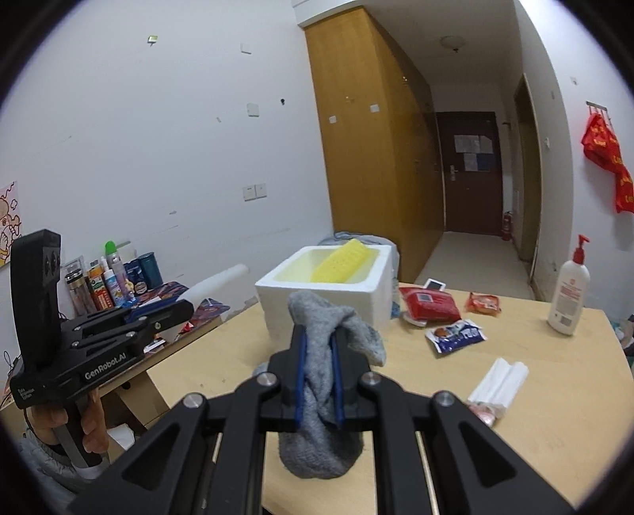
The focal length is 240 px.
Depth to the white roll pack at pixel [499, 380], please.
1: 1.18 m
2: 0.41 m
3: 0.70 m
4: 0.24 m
4
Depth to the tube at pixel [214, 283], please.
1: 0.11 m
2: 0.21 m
2
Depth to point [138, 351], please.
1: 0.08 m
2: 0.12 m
2
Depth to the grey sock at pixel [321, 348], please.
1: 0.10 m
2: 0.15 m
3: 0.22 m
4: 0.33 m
1
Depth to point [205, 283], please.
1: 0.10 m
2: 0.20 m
2
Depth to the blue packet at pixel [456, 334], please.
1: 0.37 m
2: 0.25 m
1
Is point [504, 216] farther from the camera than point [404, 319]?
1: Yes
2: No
1
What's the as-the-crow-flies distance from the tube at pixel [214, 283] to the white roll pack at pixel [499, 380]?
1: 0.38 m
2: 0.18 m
1
